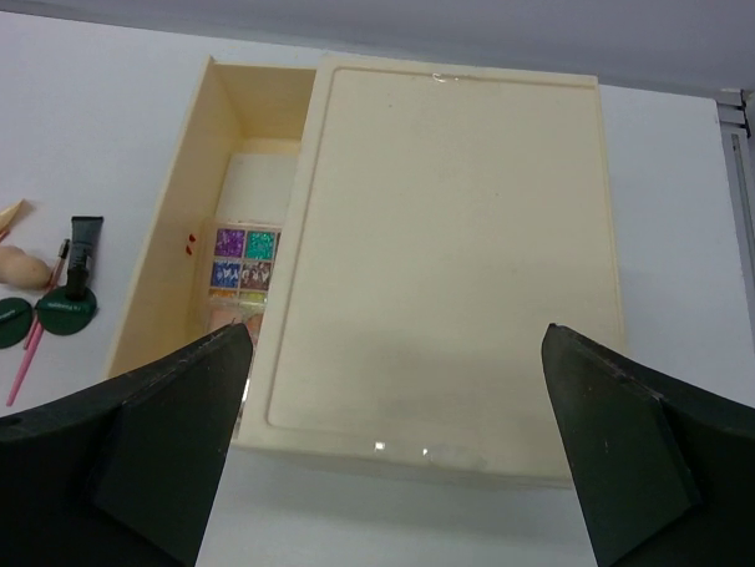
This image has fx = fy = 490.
**Which direction, left or right, aligns the end effector with the beige drawer box located at (445, 212)?**
right

**At what distance from the camera does the beige drawer box located at (445, 212) appear (meters)? Leave out the unit.**
0.251

